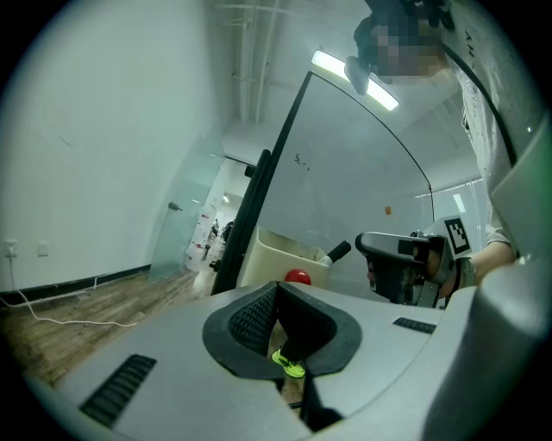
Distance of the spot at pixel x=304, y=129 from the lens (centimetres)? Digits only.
32.1
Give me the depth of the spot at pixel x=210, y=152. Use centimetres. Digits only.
208.6
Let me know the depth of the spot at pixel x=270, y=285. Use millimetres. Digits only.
98
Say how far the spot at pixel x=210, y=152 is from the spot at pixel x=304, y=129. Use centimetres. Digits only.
239.6
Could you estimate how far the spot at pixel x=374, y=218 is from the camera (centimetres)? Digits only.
37.1
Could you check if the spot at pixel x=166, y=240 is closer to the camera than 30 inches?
No
